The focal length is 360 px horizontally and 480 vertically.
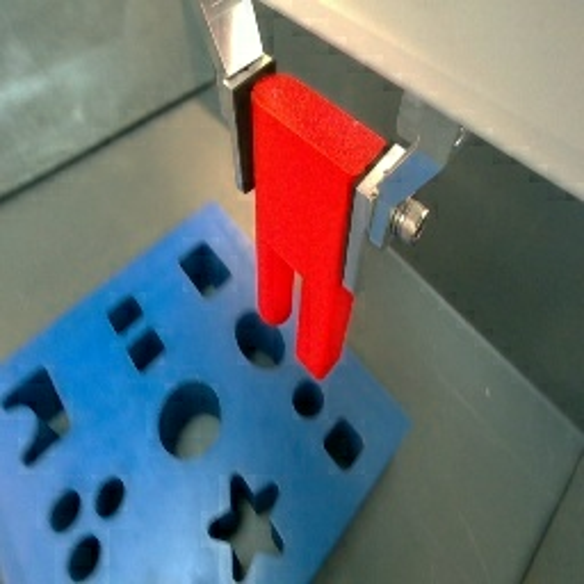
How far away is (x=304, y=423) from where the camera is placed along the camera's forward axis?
0.246 meters

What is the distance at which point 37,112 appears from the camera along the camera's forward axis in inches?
16.62

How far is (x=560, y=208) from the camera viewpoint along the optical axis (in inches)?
10.23

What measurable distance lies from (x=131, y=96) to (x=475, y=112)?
504mm

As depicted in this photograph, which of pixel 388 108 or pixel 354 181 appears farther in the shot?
pixel 388 108

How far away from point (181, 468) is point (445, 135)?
0.213 m

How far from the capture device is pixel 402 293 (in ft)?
1.183

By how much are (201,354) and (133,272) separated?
0.089 metres

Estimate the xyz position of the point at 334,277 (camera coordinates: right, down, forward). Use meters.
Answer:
(0.018, -0.004, 0.132)

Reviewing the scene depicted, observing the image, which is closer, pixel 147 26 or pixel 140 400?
pixel 140 400

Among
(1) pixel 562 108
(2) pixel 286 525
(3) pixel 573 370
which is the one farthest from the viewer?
(3) pixel 573 370

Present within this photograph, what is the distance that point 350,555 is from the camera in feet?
0.832

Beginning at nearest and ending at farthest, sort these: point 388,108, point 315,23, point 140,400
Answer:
1. point 315,23
2. point 140,400
3. point 388,108

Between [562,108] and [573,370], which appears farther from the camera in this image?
[573,370]

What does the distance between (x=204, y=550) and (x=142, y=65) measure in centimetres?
46.3

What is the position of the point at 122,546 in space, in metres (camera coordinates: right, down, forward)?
(-0.097, 0.113, 0.209)

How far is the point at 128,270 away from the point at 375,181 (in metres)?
0.255

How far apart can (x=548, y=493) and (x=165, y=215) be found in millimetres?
411

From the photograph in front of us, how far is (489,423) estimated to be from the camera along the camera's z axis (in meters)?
0.300

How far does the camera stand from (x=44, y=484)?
0.736ft

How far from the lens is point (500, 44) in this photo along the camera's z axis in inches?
2.50

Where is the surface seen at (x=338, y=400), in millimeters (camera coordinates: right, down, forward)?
(38, 58, 254)

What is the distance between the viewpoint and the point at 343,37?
86 millimetres
